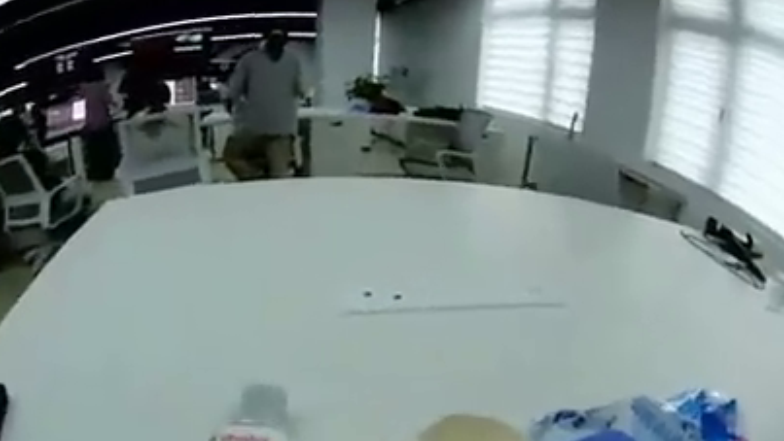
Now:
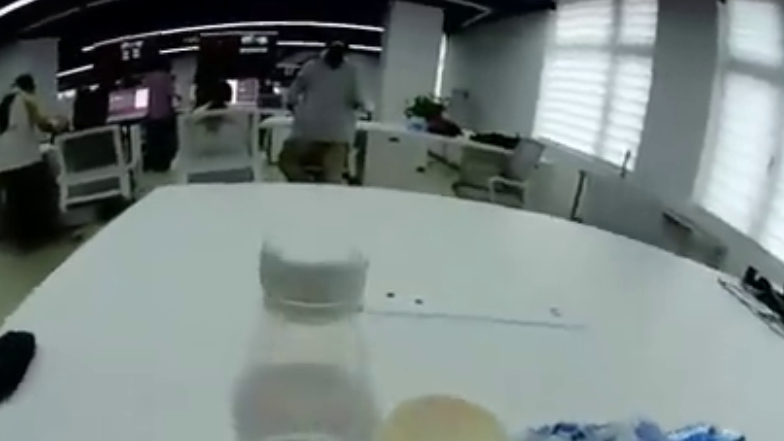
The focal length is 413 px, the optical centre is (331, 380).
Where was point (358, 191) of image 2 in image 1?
[312, 183]
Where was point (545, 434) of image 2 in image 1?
[547, 424]
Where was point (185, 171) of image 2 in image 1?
[130, 179]
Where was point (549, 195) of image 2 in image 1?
[499, 163]
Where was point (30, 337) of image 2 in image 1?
[0, 388]
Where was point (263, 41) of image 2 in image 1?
[198, 39]
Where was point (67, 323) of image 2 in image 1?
[35, 365]
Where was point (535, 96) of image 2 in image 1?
[476, 66]
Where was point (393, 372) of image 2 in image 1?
[388, 379]
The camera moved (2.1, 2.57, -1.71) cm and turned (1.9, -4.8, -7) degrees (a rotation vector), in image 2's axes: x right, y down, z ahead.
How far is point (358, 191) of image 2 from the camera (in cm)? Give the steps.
Same point in image 1: (312, 183)
Lens distortion: too large to triangulate
Depth ≈ 86.5 cm
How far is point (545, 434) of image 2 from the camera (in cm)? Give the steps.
Same point in image 1: (547, 424)
Lens distortion: too large to triangulate
Depth ≈ 29.6 cm
